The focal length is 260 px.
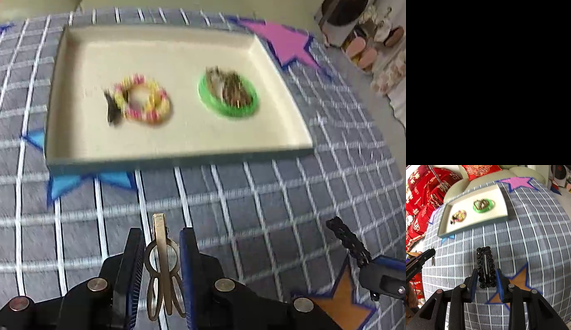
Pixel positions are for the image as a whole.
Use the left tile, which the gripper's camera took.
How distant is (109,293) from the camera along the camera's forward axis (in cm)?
7.3

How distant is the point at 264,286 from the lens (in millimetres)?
224

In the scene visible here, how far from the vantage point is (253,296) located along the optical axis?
75mm

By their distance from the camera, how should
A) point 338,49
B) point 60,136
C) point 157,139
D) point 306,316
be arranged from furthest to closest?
1. point 338,49
2. point 157,139
3. point 60,136
4. point 306,316

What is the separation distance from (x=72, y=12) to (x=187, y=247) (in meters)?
0.430

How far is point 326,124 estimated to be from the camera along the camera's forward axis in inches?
14.33

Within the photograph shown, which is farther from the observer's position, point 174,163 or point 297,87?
point 297,87

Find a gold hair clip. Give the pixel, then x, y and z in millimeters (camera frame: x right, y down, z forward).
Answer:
[163,272], at (-18, 53, 117)

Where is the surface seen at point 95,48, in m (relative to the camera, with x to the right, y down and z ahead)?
(-0.140, -0.159, 0.299)

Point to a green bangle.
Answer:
[222,108]

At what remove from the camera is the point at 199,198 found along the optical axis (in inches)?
9.67

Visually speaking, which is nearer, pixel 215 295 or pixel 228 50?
pixel 215 295

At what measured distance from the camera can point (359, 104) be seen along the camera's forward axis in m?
0.444

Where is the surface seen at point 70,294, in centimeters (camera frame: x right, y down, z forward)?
(-4.1, 4.2, 6.6)

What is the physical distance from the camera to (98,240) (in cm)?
19.9

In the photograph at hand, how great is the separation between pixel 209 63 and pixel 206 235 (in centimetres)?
23.7

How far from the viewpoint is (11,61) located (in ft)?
0.840

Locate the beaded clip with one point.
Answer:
(346, 240)

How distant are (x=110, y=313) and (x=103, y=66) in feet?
0.965

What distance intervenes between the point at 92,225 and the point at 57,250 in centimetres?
3.9
